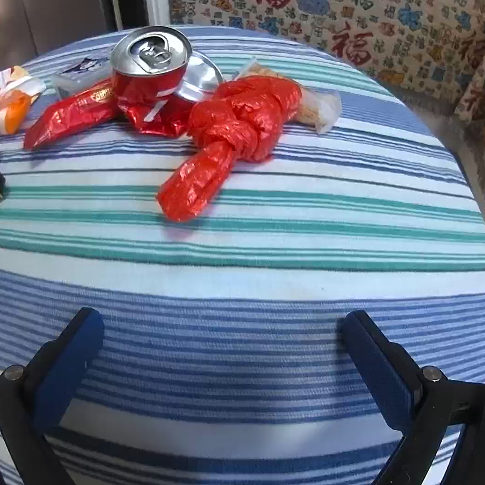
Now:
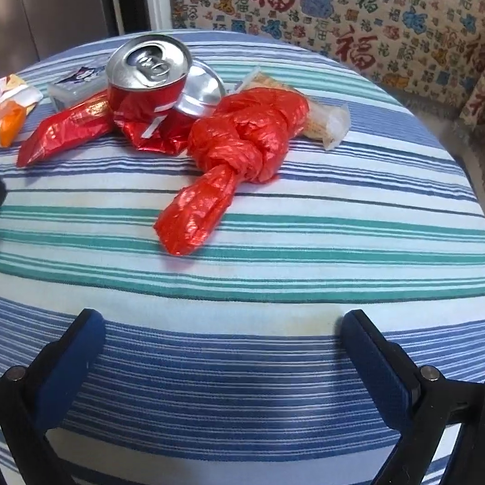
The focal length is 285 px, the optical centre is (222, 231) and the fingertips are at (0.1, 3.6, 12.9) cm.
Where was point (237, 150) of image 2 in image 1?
[234, 128]
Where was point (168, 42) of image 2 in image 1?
[169, 33]
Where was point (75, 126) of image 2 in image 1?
[80, 111]
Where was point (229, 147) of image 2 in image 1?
[227, 126]
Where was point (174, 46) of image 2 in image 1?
[175, 37]
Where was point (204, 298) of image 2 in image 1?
[203, 264]
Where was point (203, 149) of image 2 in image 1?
[202, 128]
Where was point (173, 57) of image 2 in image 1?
[174, 46]
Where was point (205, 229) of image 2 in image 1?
[204, 198]
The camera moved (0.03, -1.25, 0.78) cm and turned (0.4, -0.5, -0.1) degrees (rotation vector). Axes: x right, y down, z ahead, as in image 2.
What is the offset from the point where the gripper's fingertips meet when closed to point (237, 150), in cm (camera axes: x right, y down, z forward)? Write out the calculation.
In image 1: (234, 128)
Lens distortion: too large to triangulate
Depth by eye ≈ 12.8 cm
Right of the camera ≈ 0.7 cm
Down from the camera ≈ -3.8 cm
Offset = (right, down, depth) - fingertips = (0.7, -3.8, 12.8) - (0.1, 3.6, 12.9) = (0.6, -7.4, -0.1) cm
Between the fingers? no
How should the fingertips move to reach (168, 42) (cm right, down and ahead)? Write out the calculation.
In image 1: (169, 33)
Lens distortion: too large to triangulate
Depth by eye ≈ 14.9 cm
Right of the camera ≈ -3.4 cm
Down from the camera ≈ -12.0 cm
Offset = (right, down, depth) - fingertips = (-3.4, -12.0, 14.9) - (0.1, 3.6, 12.9) = (-3.5, -15.6, 2.0) cm
Between the fingers? no
